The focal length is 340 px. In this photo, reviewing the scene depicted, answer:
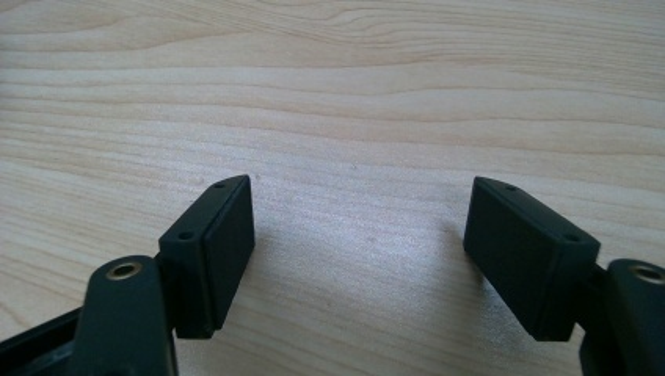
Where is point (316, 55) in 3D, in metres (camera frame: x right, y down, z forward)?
(-0.007, -0.057, 0.147)

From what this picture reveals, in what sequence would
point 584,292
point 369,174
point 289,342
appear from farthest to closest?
point 369,174, point 289,342, point 584,292

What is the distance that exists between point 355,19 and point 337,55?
0.084ft

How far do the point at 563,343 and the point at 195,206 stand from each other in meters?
0.100

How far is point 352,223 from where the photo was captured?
0.111 metres

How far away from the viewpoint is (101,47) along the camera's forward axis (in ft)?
0.486

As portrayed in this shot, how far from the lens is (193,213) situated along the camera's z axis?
2.84 inches

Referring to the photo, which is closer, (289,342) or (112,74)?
(289,342)

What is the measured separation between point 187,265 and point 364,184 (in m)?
0.068

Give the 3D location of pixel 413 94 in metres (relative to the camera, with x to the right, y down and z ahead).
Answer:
(0.033, -0.038, 0.137)

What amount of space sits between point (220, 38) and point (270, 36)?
2.2 cm

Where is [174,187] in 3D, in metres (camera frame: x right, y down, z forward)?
(-0.053, 0.000, 0.116)

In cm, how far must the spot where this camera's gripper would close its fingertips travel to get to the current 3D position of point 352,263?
1.9

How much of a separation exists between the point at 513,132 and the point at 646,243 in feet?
0.180

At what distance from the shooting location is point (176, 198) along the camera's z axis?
11.4cm

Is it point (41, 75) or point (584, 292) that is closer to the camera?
point (584, 292)

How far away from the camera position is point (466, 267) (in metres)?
0.105

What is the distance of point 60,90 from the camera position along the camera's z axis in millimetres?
136

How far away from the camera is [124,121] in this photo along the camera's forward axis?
0.129m

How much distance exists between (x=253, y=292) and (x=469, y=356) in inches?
2.49

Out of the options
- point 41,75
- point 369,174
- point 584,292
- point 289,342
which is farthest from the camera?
point 41,75

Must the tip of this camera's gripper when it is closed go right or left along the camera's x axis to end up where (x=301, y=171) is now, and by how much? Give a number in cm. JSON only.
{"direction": "left", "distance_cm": 1.9}

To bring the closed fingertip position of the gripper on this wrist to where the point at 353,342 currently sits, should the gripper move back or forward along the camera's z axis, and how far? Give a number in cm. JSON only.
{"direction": "back", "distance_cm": 1.8}

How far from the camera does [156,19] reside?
157 mm

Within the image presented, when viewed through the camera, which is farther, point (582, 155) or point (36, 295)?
point (582, 155)

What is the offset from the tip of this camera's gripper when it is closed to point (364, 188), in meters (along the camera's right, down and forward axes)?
(0.002, -0.006, 0.005)

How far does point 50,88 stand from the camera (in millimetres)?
136
